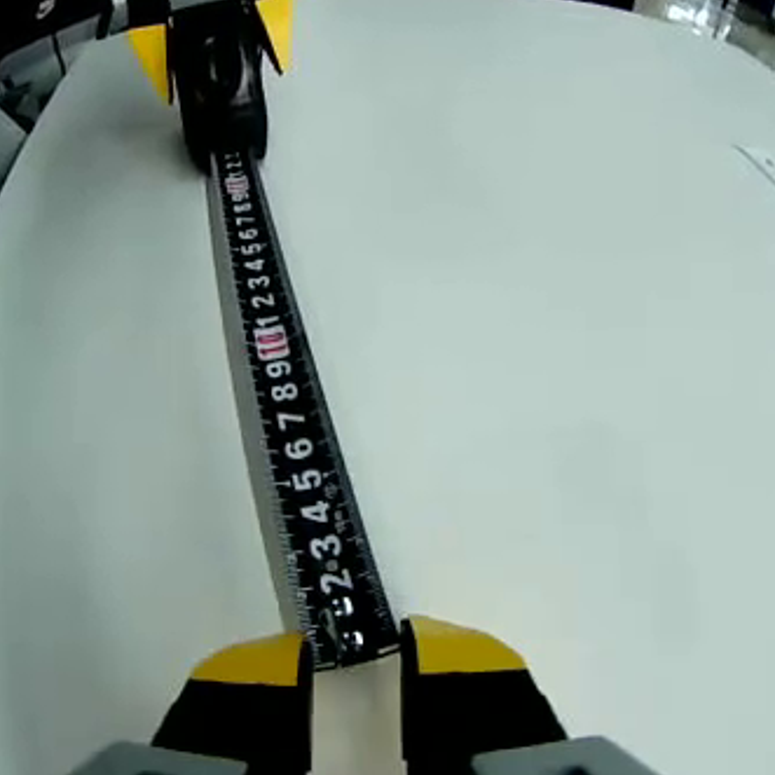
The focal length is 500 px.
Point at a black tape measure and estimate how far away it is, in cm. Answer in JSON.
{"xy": [335, 588], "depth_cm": 11.9}
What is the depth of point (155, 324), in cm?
18.4
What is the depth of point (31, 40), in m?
0.680
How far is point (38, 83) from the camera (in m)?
1.135
